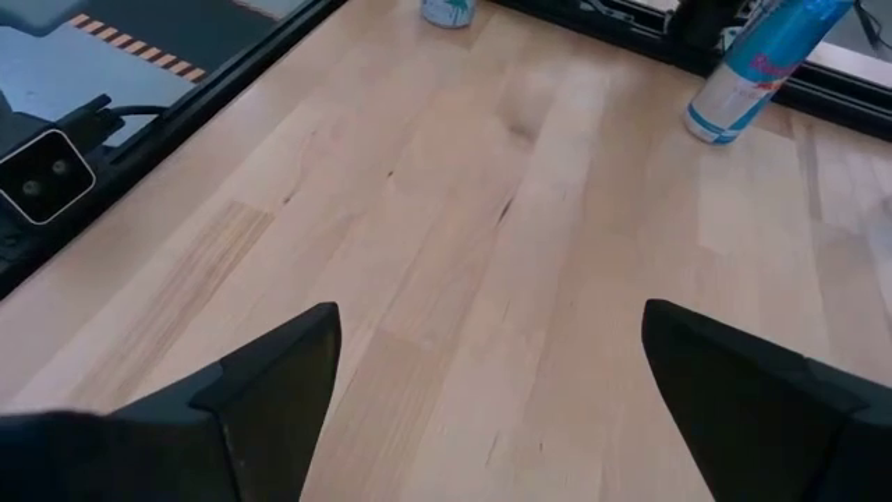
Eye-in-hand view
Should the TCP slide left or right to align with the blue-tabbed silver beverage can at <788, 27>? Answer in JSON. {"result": "right"}
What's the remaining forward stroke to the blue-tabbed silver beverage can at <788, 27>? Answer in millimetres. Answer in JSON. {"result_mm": 273}
